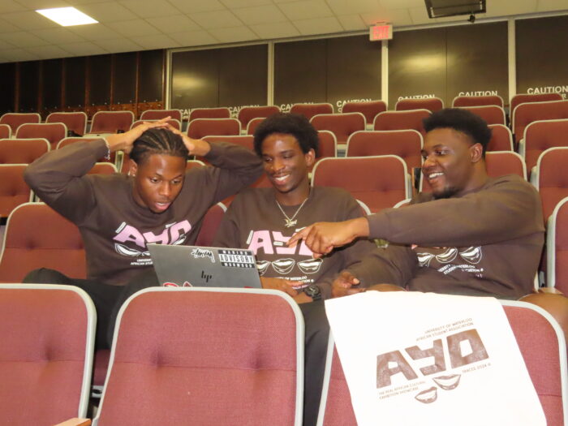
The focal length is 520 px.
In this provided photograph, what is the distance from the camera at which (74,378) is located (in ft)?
3.90

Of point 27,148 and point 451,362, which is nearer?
point 451,362

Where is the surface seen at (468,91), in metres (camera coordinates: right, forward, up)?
(2.56, 7.20, 1.69)

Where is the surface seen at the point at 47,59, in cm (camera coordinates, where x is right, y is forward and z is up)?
(-411, 901, 266)

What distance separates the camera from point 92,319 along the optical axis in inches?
48.7

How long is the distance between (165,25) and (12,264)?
5.88 meters

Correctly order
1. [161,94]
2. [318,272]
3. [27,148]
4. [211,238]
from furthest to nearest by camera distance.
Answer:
[161,94] > [27,148] > [211,238] > [318,272]

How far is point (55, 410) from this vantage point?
1.16m

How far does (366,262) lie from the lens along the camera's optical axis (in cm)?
168

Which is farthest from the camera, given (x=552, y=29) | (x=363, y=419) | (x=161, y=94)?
(x=161, y=94)

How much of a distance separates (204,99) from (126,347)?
7574mm

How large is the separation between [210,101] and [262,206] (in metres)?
6.73

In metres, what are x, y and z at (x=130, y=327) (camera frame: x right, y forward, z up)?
(-0.36, 1.21, -0.27)

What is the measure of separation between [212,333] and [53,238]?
1237 millimetres

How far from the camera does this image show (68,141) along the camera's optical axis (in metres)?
3.77

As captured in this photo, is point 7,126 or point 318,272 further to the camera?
point 7,126

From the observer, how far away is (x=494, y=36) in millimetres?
7129

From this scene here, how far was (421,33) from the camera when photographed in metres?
7.41

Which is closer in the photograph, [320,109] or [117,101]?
[320,109]

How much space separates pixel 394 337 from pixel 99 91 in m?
8.79

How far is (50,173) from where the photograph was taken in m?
1.80

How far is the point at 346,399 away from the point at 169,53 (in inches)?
325

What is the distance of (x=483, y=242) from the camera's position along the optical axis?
142 centimetres
